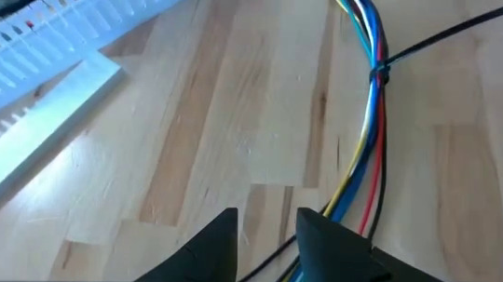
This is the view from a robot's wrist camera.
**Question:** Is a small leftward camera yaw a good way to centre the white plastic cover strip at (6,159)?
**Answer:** Yes.

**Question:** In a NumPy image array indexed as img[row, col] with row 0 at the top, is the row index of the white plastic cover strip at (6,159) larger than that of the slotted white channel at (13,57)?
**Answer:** Yes.

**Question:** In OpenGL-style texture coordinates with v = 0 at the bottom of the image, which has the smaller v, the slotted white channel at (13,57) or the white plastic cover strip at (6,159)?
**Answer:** The white plastic cover strip.

